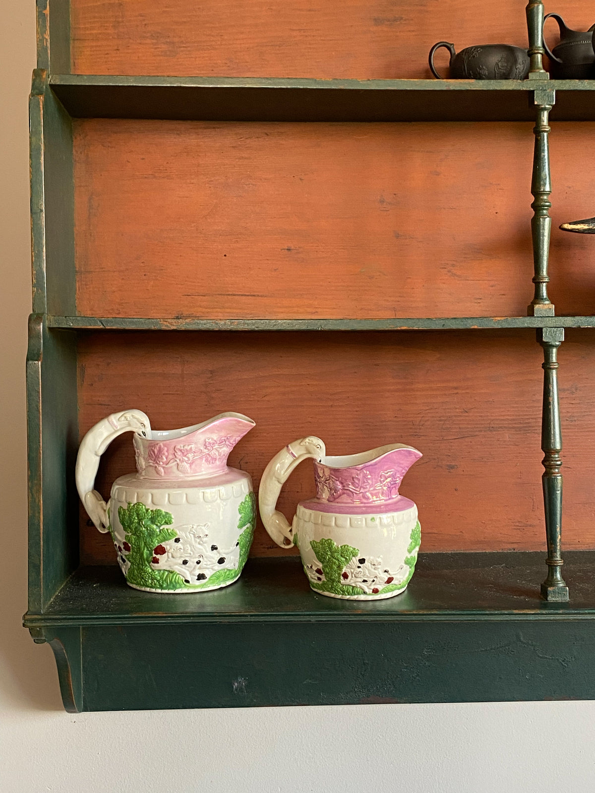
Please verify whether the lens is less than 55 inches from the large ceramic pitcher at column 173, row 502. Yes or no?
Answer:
Yes.
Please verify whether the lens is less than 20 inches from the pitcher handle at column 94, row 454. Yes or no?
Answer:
No.
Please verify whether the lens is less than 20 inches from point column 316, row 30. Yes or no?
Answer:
No.
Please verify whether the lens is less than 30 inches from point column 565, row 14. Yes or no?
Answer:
No.
